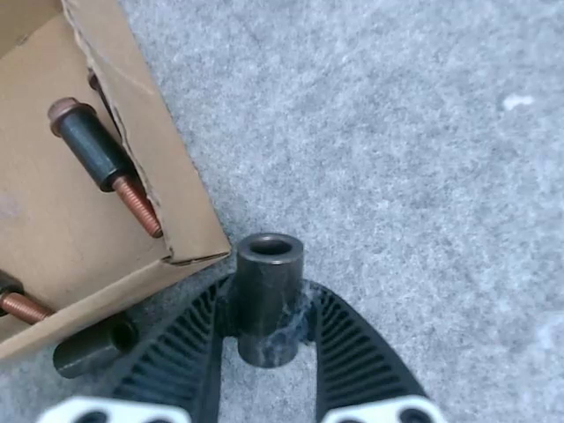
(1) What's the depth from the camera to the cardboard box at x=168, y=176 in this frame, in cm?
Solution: 14.6 centimeters
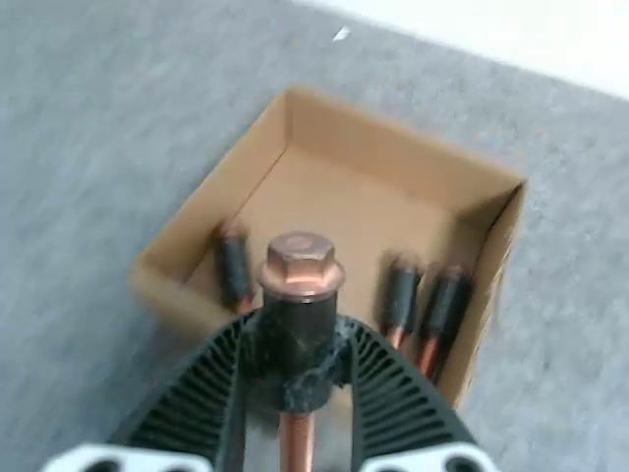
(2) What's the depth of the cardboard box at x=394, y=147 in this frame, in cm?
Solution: 27.6 centimeters
